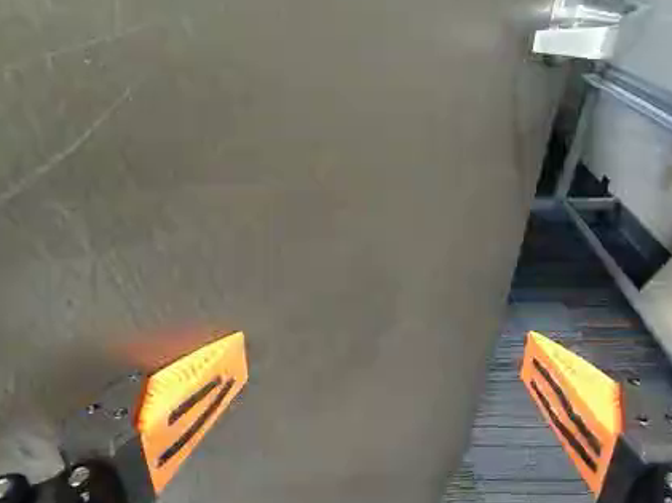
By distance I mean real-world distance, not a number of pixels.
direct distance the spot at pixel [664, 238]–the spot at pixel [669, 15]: 823 mm.
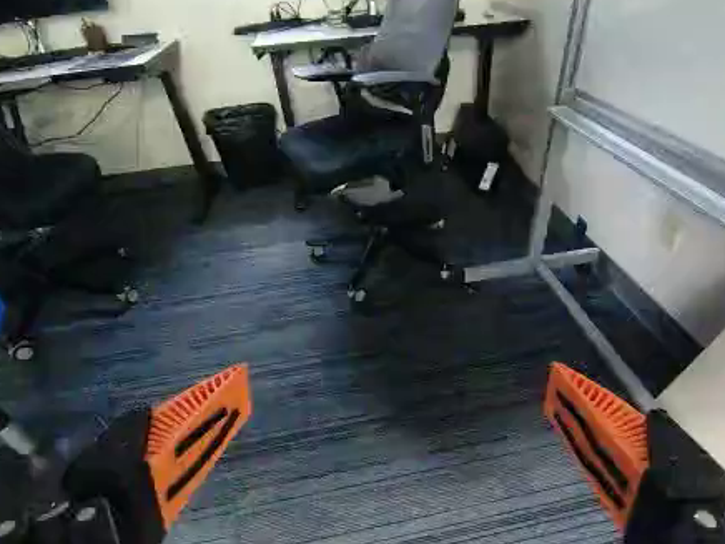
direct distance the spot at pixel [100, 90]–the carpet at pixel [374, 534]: 2498 mm.
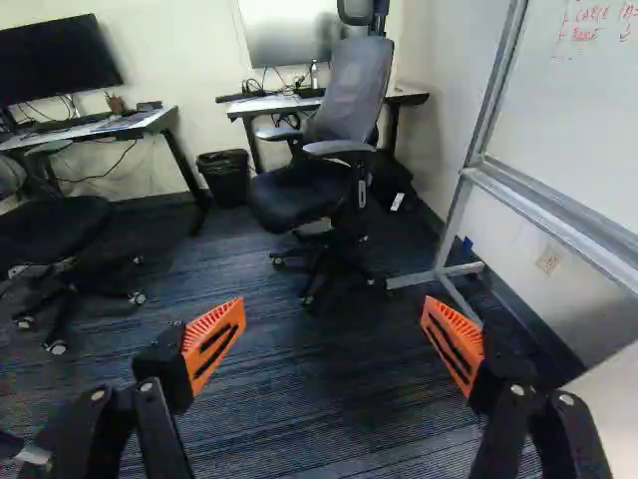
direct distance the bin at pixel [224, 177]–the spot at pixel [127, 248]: 845 mm.
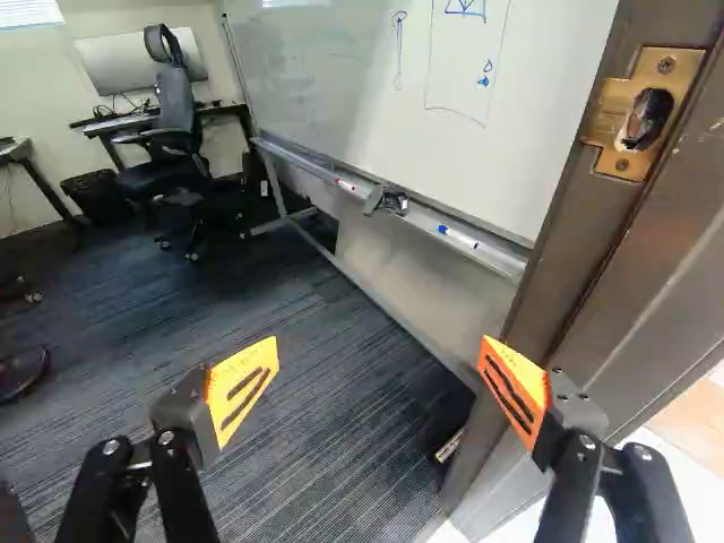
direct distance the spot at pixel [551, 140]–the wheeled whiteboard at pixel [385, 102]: 450 mm.
